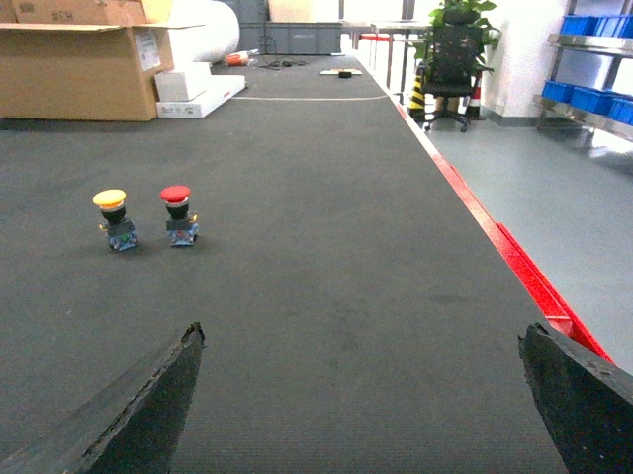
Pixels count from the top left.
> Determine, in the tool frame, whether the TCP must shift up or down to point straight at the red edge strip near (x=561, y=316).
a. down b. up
a. down
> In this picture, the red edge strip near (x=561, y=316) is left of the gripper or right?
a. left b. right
b. right
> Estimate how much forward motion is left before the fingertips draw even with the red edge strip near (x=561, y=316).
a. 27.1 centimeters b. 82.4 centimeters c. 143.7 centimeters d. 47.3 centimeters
a. 27.1 centimeters
